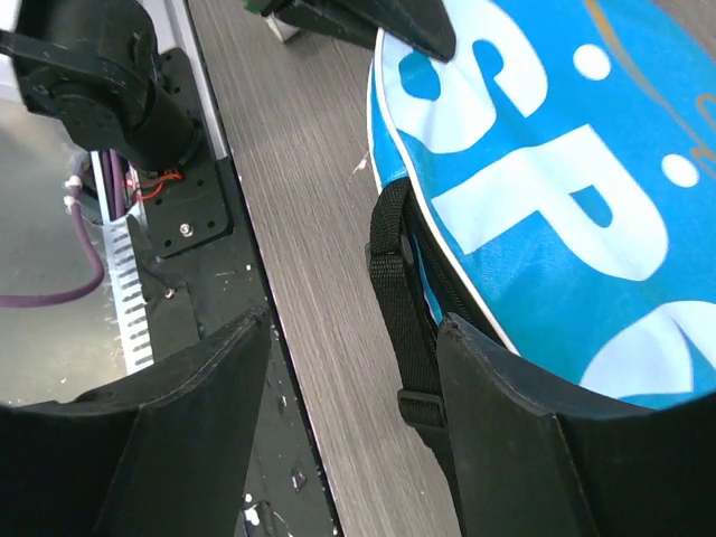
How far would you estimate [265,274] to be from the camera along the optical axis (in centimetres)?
34.3

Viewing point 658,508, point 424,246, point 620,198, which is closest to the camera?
point 658,508

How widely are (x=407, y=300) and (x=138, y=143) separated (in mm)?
248

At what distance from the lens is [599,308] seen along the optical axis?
0.17m

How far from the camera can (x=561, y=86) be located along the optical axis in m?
0.22

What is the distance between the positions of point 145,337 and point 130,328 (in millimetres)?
18

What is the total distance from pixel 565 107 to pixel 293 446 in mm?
265

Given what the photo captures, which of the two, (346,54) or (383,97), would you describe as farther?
(346,54)

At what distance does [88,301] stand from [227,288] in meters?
0.13

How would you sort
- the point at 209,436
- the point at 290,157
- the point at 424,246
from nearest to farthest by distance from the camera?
the point at 209,436 < the point at 424,246 < the point at 290,157

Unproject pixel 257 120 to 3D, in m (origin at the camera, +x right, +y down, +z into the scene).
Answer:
(-0.088, -0.127, 0.377)

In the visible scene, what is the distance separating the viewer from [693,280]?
0.637 ft

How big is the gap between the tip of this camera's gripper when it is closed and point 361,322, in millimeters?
166

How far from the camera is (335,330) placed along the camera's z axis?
316 mm

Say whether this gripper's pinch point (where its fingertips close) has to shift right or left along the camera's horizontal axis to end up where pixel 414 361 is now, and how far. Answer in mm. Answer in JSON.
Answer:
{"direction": "right", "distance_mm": 26}

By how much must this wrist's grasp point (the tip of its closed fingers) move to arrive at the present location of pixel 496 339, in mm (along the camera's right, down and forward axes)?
(55, 9, 19)

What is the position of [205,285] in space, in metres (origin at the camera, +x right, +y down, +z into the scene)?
(-0.122, 0.014, 0.345)

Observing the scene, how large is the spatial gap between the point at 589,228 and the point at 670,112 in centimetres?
9.9

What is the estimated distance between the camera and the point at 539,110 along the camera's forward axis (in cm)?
21.0

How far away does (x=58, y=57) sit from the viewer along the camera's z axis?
0.771ft

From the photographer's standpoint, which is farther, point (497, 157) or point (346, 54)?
point (346, 54)

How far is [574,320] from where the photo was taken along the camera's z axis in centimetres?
17.3

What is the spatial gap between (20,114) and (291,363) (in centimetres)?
39.1

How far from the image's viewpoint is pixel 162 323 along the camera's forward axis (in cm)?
34.3

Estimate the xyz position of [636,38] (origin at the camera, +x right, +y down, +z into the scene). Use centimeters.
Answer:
(15.1, -12.6, 23.7)

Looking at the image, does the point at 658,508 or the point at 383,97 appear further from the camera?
the point at 383,97

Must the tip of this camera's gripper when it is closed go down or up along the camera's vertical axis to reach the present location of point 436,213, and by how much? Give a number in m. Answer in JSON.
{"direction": "up", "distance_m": 0.040}
